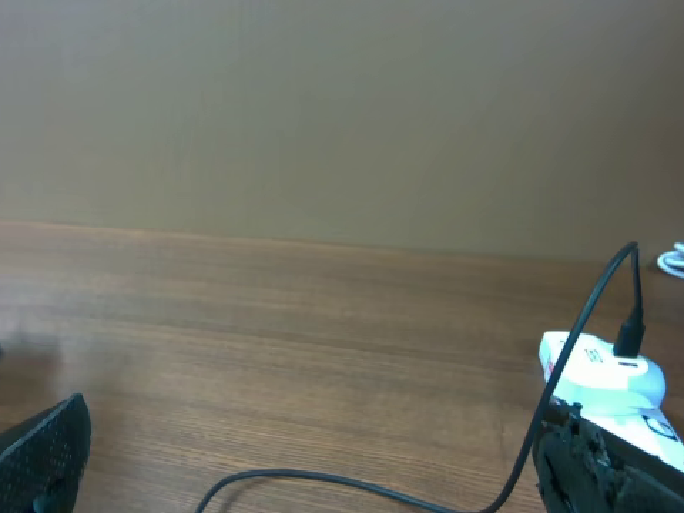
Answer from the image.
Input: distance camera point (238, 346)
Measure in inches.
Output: 16.6 inches.
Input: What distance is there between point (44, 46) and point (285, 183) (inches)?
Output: Looks like 14.1 inches.
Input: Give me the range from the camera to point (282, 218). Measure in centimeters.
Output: It's about 63.5 centimeters away.
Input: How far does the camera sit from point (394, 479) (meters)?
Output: Close to 0.303 meters.
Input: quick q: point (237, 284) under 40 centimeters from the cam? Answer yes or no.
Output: no
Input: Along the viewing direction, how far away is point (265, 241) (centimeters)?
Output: Roughly 64.3 centimeters.
